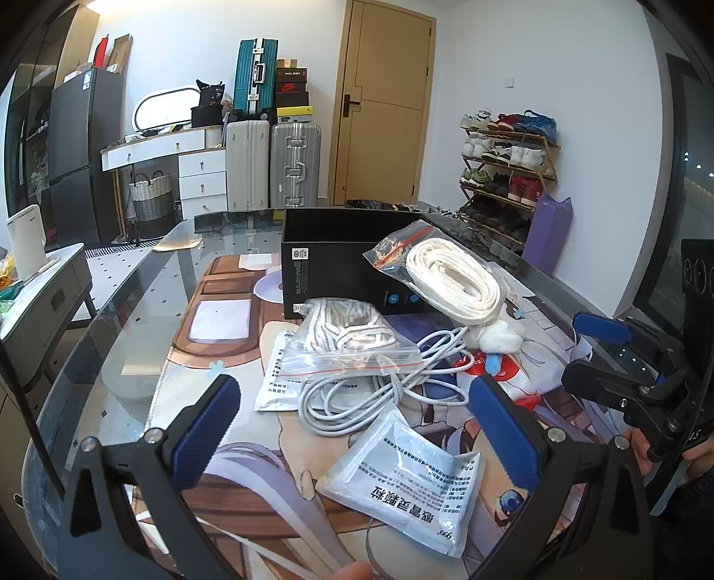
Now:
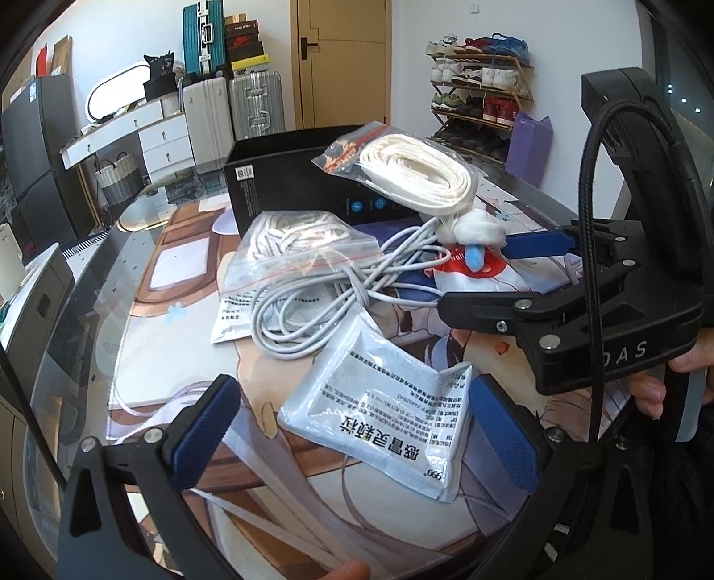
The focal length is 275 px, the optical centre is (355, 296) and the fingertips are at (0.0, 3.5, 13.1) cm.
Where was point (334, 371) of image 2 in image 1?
[369, 451]
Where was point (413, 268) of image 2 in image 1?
[443, 372]
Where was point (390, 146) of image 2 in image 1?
[433, 251]
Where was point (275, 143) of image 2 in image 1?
[325, 222]
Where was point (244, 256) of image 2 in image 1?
[303, 344]
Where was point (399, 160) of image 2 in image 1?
[441, 267]
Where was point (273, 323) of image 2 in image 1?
[316, 403]
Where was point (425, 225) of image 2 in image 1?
[456, 334]
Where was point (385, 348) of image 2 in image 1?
[411, 436]
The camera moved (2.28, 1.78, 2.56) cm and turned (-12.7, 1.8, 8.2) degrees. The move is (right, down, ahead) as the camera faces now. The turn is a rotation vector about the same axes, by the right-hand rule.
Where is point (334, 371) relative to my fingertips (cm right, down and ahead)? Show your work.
Same point in image 1: (369, 451)
Lens distortion: too large to triangulate
Estimated depth: about 11.9 cm
Right of the camera = (x - centre x) * depth / focal length = (334 - 355) * 11.9 / 275 = -0.9 cm
Down from the camera = (y - centre y) * depth / focal length = (371 - 296) * 11.9 / 275 = 3.2 cm
From the fingertips = (right, down, depth) - fingertips = (-0.9, 3.2, 11.9) - (0.0, 3.5, 13.1) = (-0.9, -0.3, -1.2) cm
Between the fingers? yes
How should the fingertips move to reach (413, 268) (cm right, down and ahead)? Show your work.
Same point in image 1: (443, 372)
Lens distortion: too large to triangulate
Estimated depth: about 14.1 cm
Right of the camera = (x - centre x) * depth / focal length = (413 - 355) * 14.1 / 275 = 3.0 cm
Down from the camera = (y - centre y) * depth / focal length = (268 - 296) * 14.1 / 275 = -1.4 cm
From the fingertips = (right, down, depth) - fingertips = (3.0, -1.4, 14.1) - (0.0, 3.5, 13.1) = (3.0, -4.9, 1.0) cm
Between the fingers? no
